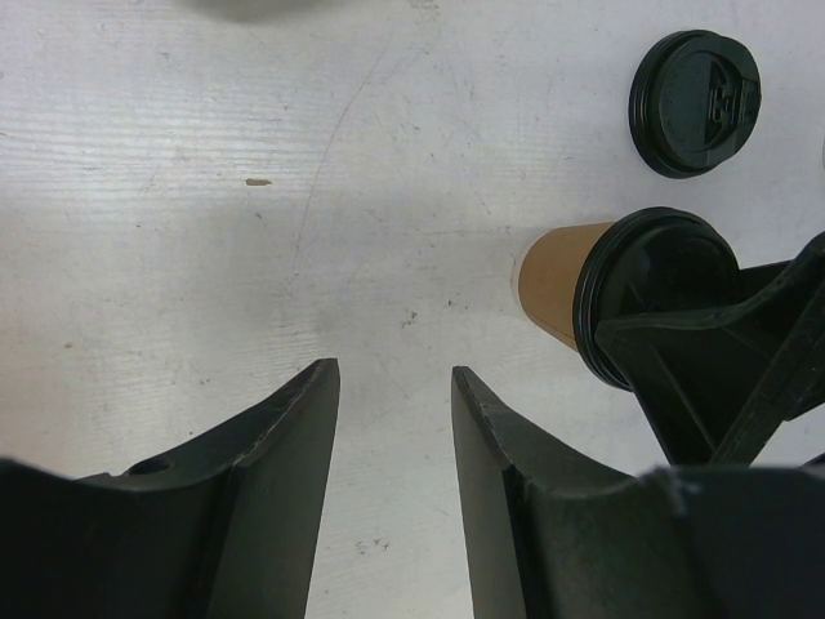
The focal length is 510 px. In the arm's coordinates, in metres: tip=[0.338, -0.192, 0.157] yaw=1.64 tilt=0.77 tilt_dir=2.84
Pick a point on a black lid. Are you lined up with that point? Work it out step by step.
Black lid: pixel (694, 93)
Going straight down, the gripper lands at: (319, 302)
Gap right in the image ~ 0.231 m
Gap up in the image ~ 0.123 m
Image right, in the arm's axes = (cos(yaw), sin(yaw)) = (cos(1.64), sin(1.64)) = (-0.069, 0.998)
Image up, in the arm's axes = (-sin(yaw), cos(yaw)) = (-0.998, -0.069)
Move = gap right * image right + gap up * image up = 0.231 * (-0.069, 0.998) + 0.123 * (-0.998, -0.069) = (-0.139, 0.222) m
Target = tip + move = (0.338, -0.192) + (-0.139, 0.222) = (0.199, 0.030) m
Length of the move = sqrt((-0.139)**2 + 0.222**2) = 0.262 m
Lined up (within 0.02 m)? 0.262 >= 0.02, so no
